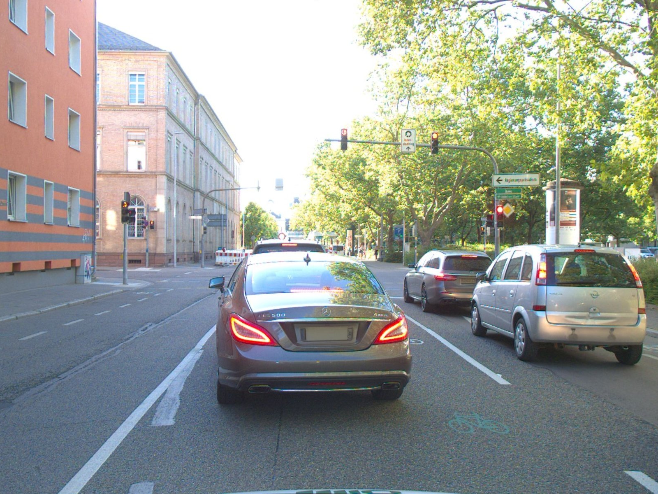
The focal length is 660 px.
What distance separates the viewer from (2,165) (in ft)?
60.8

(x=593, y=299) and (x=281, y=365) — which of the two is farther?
(x=593, y=299)

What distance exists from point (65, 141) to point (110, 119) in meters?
21.2

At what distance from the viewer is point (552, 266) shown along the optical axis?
9.26 metres

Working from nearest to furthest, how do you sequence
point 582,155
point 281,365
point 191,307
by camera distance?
point 281,365 < point 191,307 < point 582,155

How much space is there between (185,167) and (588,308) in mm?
46313

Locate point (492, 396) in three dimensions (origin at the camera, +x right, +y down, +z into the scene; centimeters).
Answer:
(172, 150, 705)

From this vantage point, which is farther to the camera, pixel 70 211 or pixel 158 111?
pixel 158 111

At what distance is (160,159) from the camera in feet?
144

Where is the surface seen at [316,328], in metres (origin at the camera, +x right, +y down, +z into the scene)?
(-0.11, 0.67, 5.71)

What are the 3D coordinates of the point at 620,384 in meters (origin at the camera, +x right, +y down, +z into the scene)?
(3.38, 1.52, 7.81)

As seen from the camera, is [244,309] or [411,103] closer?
[244,309]

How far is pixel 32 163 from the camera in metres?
20.6

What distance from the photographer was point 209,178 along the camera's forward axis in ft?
208

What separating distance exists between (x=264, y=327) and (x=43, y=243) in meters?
18.2

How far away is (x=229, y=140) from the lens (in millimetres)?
78582

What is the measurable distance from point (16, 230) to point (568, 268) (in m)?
15.8

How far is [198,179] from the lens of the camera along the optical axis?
56292 millimetres

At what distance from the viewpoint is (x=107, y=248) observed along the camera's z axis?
43693 millimetres

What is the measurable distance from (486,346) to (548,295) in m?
1.88

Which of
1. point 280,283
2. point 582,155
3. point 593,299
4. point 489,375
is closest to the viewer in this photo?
point 280,283

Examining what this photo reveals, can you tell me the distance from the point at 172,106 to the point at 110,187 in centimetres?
718

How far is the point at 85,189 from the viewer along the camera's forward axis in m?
25.8
